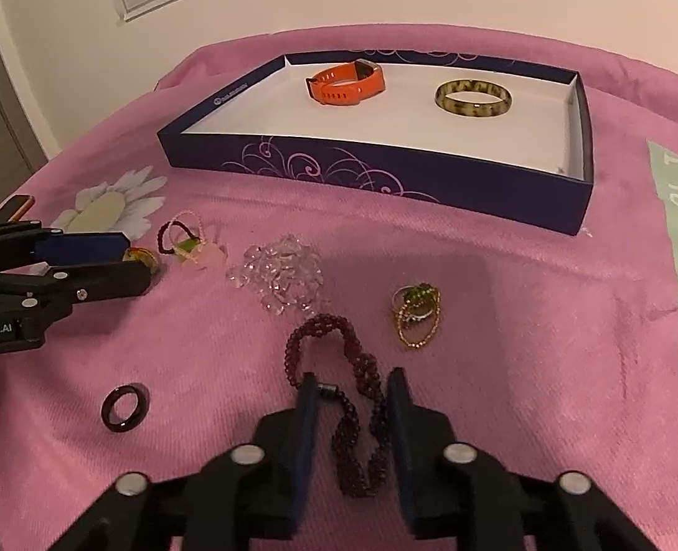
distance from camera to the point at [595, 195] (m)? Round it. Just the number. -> 0.18
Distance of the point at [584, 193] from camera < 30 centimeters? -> Yes.
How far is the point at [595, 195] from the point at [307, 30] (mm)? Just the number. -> 404
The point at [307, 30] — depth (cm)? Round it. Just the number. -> 42
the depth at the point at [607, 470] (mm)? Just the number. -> 91
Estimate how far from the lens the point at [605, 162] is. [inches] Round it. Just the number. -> 8
